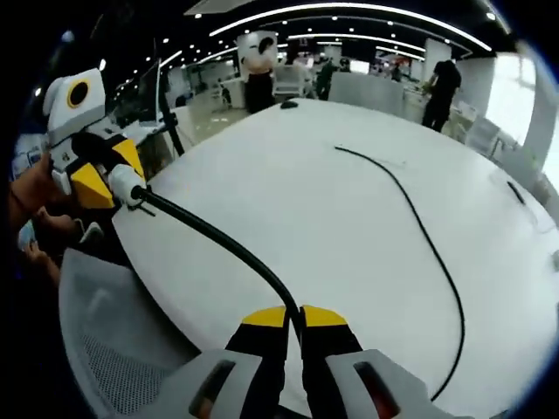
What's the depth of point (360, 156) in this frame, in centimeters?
That's 47.8 centimeters.
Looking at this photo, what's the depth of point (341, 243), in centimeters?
Maybe 29.2 centimeters.
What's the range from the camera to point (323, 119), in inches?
Looks like 28.1 inches.
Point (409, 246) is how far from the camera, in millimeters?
Maybe 272 millimeters.
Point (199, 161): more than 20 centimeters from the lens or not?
yes
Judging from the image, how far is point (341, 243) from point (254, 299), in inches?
Estimated: 6.4 inches.
